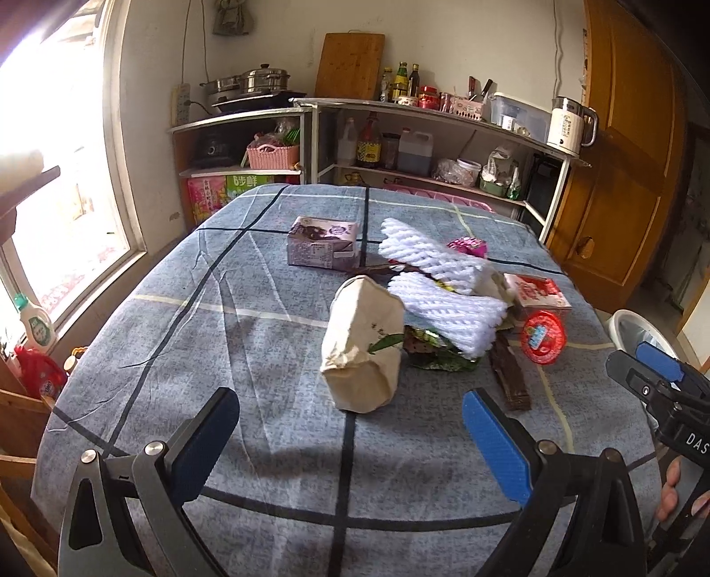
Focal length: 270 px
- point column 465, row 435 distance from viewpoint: 15.6 cm
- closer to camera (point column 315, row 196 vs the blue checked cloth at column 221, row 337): the blue checked cloth at column 221, row 337
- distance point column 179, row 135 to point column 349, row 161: 88.1 cm
